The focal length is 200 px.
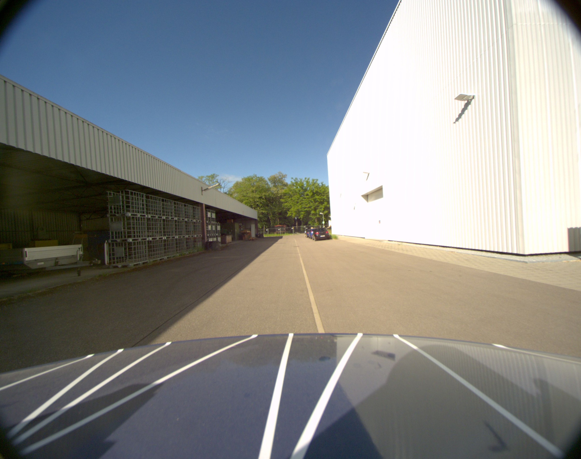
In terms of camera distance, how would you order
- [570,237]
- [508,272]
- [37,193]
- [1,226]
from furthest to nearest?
[1,226] → [37,193] → [570,237] → [508,272]

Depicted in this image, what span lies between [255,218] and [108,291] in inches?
1482

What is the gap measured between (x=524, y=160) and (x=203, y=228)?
18.0m

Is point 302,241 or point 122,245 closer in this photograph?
point 122,245

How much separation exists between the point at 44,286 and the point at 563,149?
1695 cm

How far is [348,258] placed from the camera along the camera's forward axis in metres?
9.90

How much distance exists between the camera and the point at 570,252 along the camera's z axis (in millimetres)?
6268

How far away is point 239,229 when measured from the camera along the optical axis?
114 ft

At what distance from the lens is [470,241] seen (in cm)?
817

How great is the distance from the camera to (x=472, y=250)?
8115mm

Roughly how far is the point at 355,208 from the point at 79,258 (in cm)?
2155

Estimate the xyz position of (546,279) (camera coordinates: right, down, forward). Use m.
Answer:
(5.95, 1.12, 4.77)

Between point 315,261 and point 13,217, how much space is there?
927 inches

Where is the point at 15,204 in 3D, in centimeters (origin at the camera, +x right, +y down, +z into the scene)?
(-2063, -200, 1523)

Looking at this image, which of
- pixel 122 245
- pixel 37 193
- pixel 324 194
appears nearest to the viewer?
pixel 122 245

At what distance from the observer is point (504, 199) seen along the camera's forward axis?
6.78 meters

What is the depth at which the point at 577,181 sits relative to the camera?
625cm

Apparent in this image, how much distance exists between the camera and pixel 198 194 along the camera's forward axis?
15.9 meters

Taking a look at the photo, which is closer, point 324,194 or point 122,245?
point 122,245

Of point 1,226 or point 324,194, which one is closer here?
point 1,226

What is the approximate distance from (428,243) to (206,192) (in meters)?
16.4

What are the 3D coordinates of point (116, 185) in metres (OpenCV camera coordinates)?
(-11.99, -3.17, 13.96)

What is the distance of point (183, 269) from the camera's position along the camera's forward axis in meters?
9.15
